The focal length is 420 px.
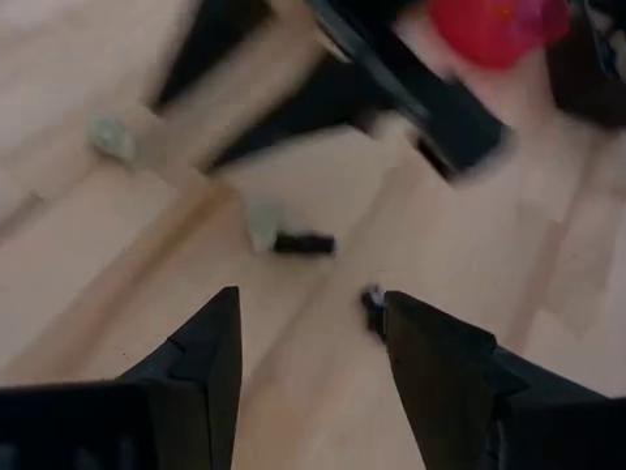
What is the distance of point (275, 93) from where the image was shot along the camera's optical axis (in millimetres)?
294

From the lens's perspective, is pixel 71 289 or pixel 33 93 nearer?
pixel 71 289

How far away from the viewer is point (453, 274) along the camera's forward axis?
0.29 m

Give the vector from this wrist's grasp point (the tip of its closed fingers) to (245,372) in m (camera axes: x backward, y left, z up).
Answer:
(-0.108, 0.040, -0.052)

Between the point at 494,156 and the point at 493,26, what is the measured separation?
0.27 meters

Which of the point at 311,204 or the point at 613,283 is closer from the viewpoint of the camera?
the point at 311,204

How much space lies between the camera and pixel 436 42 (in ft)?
1.23

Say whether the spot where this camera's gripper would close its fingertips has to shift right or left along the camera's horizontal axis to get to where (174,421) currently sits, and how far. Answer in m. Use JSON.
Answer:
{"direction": "left", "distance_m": 0.023}

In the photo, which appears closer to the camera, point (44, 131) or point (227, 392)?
point (227, 392)

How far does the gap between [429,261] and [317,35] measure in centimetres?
19.2

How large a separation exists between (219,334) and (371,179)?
23.3 centimetres

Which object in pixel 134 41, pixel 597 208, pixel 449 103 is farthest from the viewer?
pixel 597 208

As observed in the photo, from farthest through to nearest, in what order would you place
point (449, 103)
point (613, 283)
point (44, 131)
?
point (613, 283) → point (44, 131) → point (449, 103)

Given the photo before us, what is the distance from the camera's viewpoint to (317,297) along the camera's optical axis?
247 millimetres

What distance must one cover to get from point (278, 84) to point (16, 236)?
0.619 feet

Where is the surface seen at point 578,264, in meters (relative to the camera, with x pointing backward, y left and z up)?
(-0.333, -0.205, -0.023)

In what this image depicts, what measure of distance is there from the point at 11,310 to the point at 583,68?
45.6 cm

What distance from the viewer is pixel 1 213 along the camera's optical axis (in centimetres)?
20.5

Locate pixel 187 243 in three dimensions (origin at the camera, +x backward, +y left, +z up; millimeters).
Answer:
(-232, 70, -5)

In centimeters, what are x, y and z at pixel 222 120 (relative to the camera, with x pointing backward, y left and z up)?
(-27.0, 5.8, 7.3)

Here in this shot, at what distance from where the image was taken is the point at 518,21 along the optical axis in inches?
16.63

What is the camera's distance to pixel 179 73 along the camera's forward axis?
178 mm

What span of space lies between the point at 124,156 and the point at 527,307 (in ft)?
0.92

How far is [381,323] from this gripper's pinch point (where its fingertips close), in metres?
0.15

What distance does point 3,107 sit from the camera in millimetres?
224

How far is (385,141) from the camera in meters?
0.31

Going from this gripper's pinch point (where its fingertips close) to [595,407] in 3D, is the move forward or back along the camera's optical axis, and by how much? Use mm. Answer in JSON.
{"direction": "back", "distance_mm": 62}
